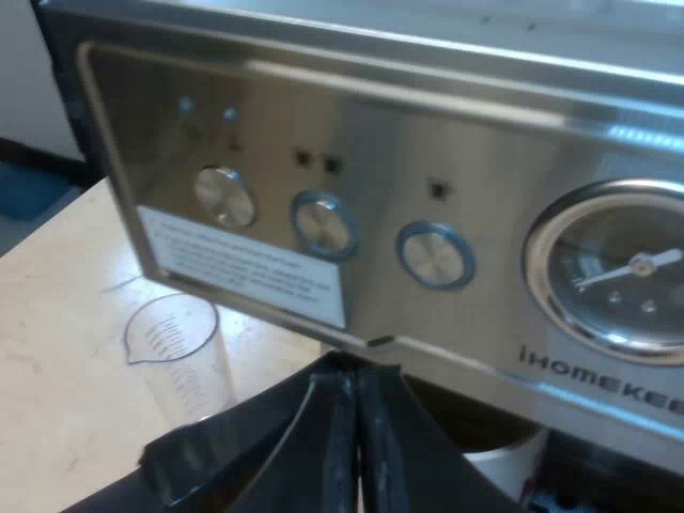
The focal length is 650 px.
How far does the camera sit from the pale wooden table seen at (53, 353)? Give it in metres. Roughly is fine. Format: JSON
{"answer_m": 0.51}
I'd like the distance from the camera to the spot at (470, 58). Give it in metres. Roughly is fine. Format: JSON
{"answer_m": 0.12}
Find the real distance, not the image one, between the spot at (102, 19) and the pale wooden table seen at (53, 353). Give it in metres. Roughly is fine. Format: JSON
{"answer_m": 0.41}
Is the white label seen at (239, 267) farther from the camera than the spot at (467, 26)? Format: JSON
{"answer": true}
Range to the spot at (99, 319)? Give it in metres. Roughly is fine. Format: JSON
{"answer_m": 0.53}
